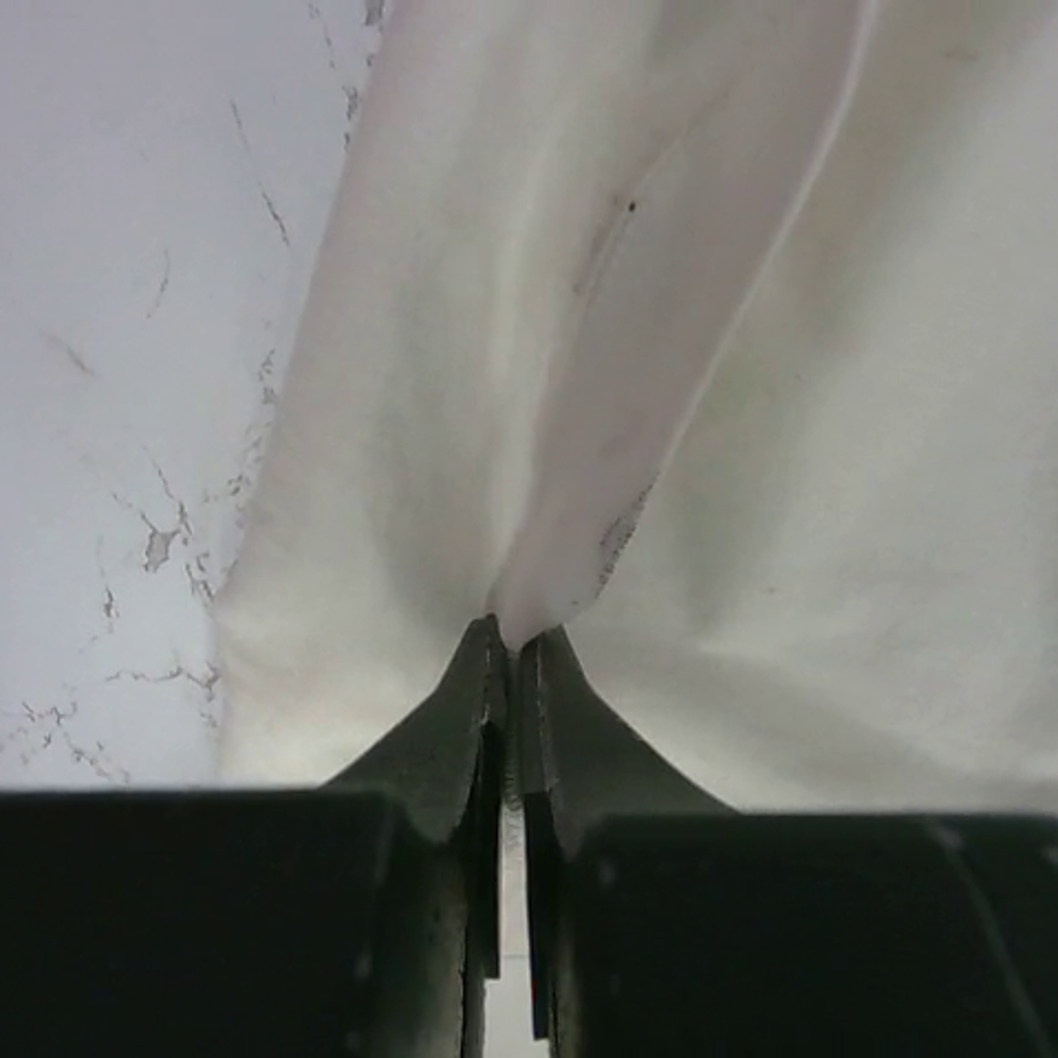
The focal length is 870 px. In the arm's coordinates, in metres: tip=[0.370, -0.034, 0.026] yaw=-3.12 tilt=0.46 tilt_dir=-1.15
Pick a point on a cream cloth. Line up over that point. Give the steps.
Cream cloth: pixel (569, 497)
Spot straight below the gripper: (530, 599)
Gap right in the picture ≈ 0.008 m
Gap up in the picture ≈ 0.024 m
Picture right, in the arm's axes = (cos(yaw), sin(yaw)) = (cos(-3.12), sin(-3.12)) = (-1.000, -0.022)
Picture up, in the arm's axes = (-sin(yaw), cos(yaw)) = (0.022, -1.000)
Move = gap right × picture right + gap up × picture up = 0.008 × (-1.000, -0.022) + 0.024 × (0.022, -1.000) = (-0.007, -0.024) m
Goal = tip + move = (0.370, -0.034) + (-0.007, -0.024) = (0.363, -0.058) m
Length of the move = √((-0.007)² + (-0.024)²) = 0.025 m
Lined up already (within 0.02 m)? 0.025 ≥ 0.02, so no
